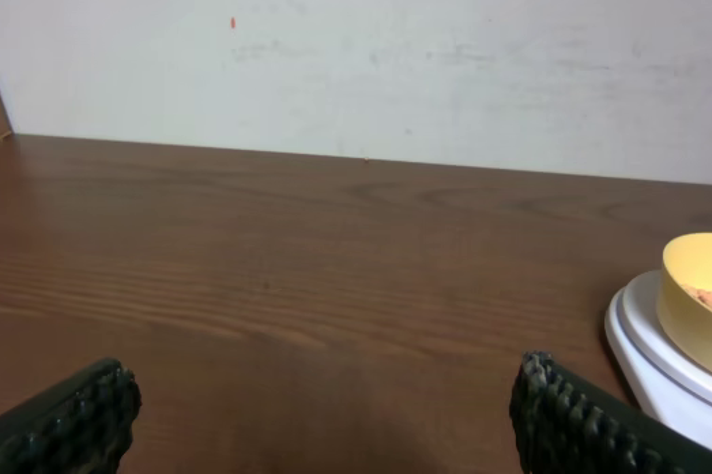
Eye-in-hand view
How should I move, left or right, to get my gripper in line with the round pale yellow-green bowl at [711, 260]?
right
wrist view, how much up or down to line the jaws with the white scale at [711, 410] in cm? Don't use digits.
fourteen centimetres down
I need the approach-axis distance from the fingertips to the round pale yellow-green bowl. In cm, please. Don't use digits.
twenty centimetres
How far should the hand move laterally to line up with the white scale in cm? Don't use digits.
twenty-two centimetres to the right
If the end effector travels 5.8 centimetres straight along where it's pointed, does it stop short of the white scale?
yes
